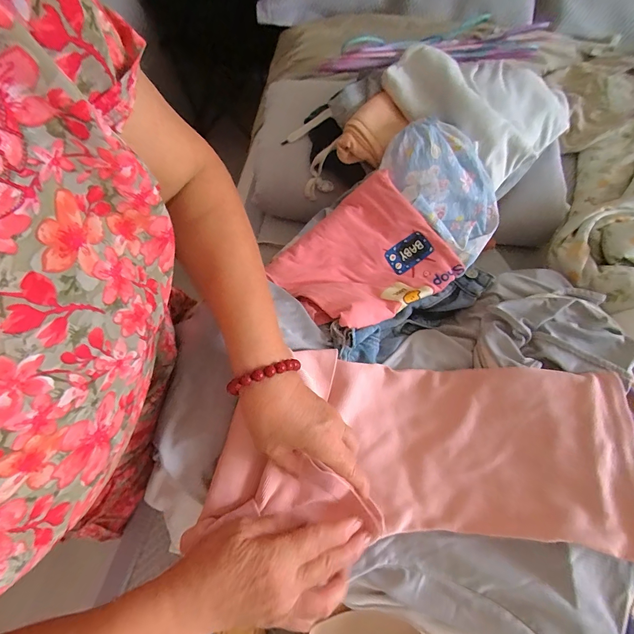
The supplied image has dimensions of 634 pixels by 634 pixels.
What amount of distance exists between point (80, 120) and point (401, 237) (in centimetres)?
39.2

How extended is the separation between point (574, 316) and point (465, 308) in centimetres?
12.5

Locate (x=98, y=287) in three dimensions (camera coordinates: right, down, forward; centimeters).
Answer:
(-12.6, -1.7, 20.3)

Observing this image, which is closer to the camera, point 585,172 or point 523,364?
point 523,364

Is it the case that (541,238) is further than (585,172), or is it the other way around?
(585,172)

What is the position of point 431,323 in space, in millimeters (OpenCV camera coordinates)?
(159, 10, 489)

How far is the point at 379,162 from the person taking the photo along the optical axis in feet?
1.583

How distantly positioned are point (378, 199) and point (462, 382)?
10.03 inches

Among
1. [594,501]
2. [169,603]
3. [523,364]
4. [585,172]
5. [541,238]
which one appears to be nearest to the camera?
[169,603]

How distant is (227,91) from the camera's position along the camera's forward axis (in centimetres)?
130.1

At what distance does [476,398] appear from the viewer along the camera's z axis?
390 millimetres

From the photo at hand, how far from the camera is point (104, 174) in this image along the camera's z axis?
0.194 meters

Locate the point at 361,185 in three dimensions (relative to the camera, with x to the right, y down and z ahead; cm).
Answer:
(6.0, -17.8, 47.4)

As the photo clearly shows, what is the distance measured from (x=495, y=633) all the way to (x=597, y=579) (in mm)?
101

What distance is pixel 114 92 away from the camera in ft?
0.641

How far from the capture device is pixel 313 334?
41.3 centimetres

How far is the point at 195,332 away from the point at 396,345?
0.788 feet

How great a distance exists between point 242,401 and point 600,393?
14.33 inches

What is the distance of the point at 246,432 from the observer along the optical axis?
1.095 ft

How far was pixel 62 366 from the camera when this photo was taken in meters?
0.188

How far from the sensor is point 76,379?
7.55 inches

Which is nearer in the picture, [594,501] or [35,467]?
[35,467]

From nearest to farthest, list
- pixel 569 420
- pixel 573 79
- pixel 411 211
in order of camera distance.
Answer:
pixel 569 420, pixel 411 211, pixel 573 79
